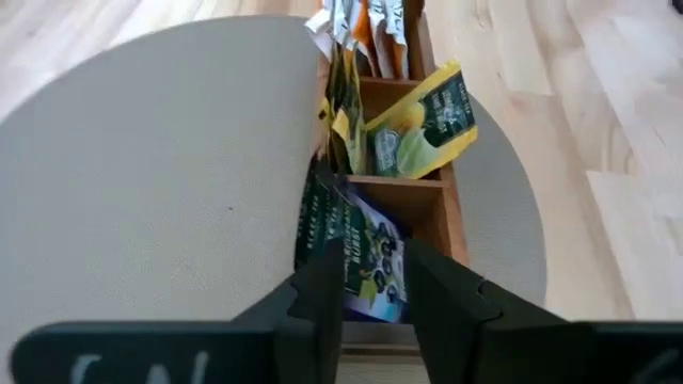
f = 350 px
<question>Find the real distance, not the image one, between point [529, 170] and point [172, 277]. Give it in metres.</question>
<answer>about 0.249 metres</answer>
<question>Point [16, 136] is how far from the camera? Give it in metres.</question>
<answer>about 0.232 metres</answer>
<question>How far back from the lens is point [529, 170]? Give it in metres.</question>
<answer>about 0.253 metres</answer>
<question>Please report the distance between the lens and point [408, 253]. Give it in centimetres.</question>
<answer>about 9.5 centimetres</answer>
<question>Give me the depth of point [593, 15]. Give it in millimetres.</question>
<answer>about 372 millimetres</answer>
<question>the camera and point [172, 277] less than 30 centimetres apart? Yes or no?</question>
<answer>yes</answer>
